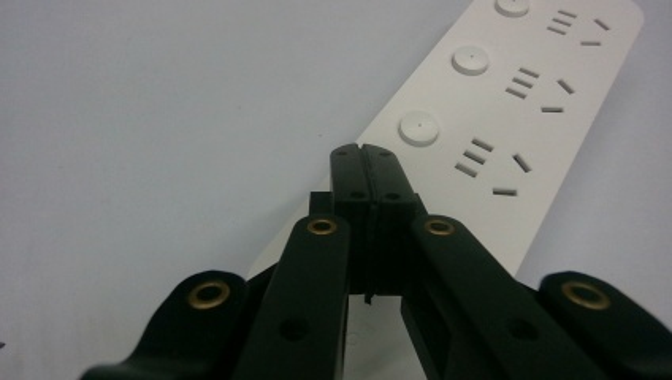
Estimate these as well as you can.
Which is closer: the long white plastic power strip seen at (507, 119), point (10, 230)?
It looks like the long white plastic power strip seen at (507, 119) is nearer.
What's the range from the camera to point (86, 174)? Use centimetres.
Around 17.1 cm.
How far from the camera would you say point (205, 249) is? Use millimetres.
The camera is 147 mm from point (205, 249).
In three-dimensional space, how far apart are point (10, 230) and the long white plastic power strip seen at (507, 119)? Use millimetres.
It comes to 223 mm.
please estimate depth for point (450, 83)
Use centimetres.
14.0 cm from the camera.
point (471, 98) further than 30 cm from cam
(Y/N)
N
